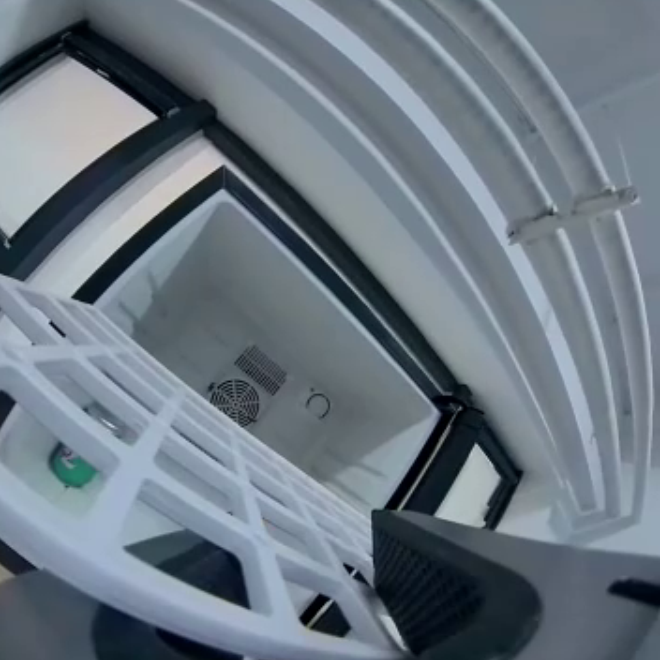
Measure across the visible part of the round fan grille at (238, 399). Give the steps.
Physical size ≈ 8.1 cm
Edges: (218, 383), (257, 415)
Apparent size = √((257 − 218)² + (415 − 383)²) = 50 px
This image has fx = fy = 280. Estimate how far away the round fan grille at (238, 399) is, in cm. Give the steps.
Depth = focal length × physical size ÷ apparent size = 280 × 8.1 ÷ 50 = 45.4 cm
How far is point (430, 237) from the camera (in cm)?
85.6
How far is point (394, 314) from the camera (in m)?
1.139
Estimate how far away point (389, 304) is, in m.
1.126
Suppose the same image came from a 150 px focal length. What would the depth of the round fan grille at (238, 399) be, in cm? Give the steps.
Depth = focal length × physical size ÷ apparent size = 150 × 8.1 ÷ 50 = 24.3 cm
